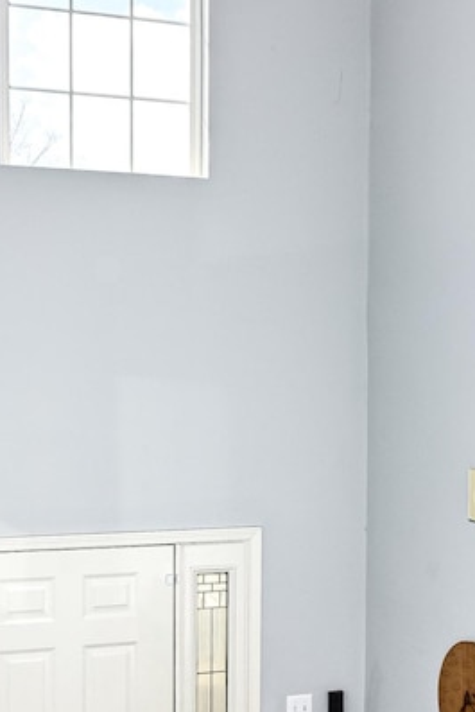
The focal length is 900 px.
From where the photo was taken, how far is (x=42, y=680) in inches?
140

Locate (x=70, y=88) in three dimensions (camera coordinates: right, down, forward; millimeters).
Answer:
(-696, -1108, 3832)

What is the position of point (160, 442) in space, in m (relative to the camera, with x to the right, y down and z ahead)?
(-0.32, 0.36, 3.73)

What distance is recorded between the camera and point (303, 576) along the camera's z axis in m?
3.89

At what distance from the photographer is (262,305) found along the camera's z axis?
3.88 metres

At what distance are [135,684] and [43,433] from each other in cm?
111

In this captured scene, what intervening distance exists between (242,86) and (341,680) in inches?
103

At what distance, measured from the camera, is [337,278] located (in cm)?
398

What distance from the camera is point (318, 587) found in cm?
391

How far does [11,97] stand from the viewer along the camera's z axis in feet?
12.3

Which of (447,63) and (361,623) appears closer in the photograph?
(447,63)

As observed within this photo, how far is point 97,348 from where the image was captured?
3.67m

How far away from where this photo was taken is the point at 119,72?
390 centimetres

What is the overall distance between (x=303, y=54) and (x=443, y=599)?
7.75ft

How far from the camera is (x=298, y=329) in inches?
154

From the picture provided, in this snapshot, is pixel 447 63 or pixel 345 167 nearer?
pixel 447 63

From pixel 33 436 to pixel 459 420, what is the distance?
165 centimetres

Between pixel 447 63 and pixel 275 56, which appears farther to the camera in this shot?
pixel 275 56

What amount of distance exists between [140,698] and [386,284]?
201 centimetres

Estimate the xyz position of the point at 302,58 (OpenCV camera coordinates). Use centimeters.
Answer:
(28, -128, 398)

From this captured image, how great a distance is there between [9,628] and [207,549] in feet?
2.80
